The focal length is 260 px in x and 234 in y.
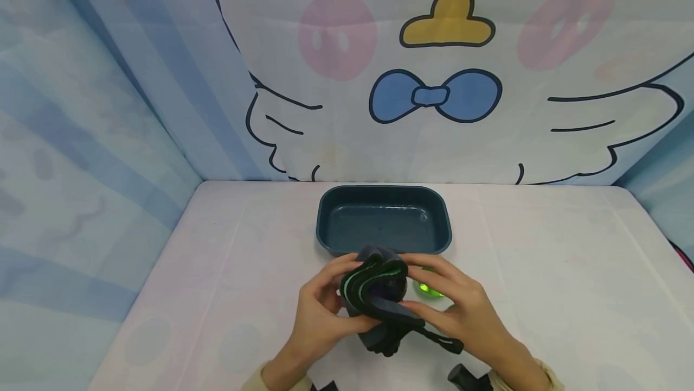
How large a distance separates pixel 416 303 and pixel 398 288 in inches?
1.06

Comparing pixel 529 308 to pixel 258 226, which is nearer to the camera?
pixel 529 308

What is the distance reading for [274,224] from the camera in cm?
57.4

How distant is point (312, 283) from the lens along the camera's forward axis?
312 millimetres

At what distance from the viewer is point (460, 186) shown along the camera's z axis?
622 millimetres

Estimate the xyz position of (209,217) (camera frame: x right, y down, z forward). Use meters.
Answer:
(-0.307, 0.049, 0.595)

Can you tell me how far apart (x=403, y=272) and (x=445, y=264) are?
59 mm

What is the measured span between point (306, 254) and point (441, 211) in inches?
11.00

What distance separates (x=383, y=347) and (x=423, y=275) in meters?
0.113

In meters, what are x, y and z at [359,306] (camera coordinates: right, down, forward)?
(0.014, 0.119, 0.261)

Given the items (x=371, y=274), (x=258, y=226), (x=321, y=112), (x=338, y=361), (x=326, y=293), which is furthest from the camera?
(x=258, y=226)

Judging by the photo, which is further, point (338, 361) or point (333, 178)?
point (333, 178)

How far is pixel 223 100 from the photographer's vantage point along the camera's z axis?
1.447 ft

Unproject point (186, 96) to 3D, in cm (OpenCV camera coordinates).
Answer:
(-26.7, -18.9, 44.4)

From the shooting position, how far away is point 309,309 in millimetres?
305

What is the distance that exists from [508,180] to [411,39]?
406 mm

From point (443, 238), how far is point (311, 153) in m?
0.329

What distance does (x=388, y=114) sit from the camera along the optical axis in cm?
48.3

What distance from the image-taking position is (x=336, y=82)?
0.425m

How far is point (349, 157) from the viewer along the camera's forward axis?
57.9 cm

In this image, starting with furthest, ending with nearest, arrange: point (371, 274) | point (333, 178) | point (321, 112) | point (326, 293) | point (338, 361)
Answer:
1. point (333, 178)
2. point (321, 112)
3. point (338, 361)
4. point (326, 293)
5. point (371, 274)

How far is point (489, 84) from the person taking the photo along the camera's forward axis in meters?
0.425
